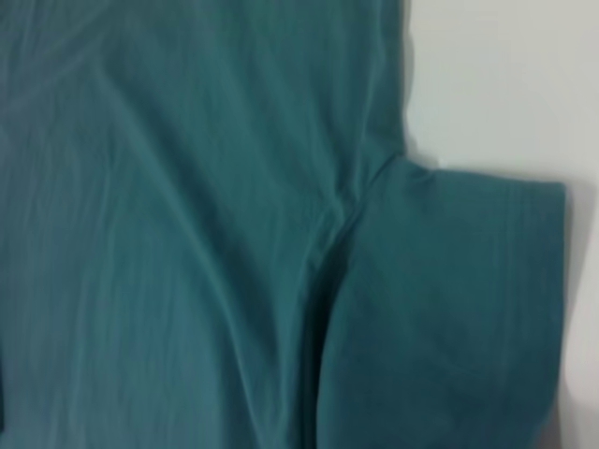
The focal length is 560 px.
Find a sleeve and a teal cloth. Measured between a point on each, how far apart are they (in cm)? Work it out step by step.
Sleeve: pixel (442, 346), depth ≈ 22.8 cm
Teal cloth: pixel (236, 270), depth ≈ 30.7 cm
Gap across the image ≈ 9.5 cm
Depth gap = 30.7 - 22.8 = 7.9 cm
Distance = √(gap across the image² + depth gap²) = √(9.5² + 7.9²) = 12.4 cm
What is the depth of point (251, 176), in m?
0.32
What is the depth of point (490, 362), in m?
0.22
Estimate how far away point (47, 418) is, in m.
0.38
